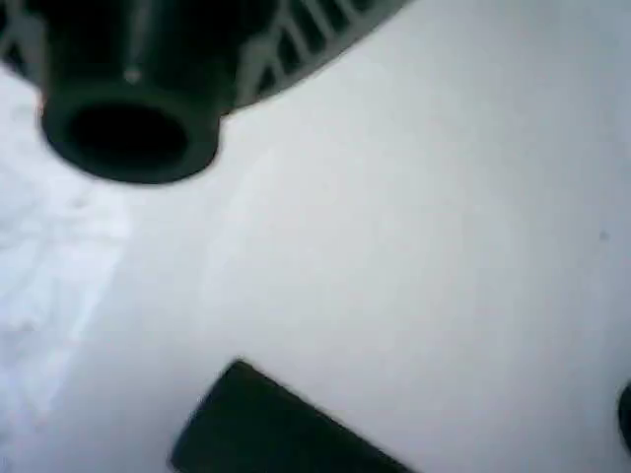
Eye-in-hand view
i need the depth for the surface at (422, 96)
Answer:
170 millimetres
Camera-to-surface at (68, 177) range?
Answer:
190 millimetres
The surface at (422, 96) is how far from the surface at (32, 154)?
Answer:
160 millimetres
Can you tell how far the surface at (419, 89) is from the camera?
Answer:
168 millimetres
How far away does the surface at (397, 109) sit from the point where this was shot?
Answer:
172 millimetres
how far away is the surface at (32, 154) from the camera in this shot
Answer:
186 millimetres
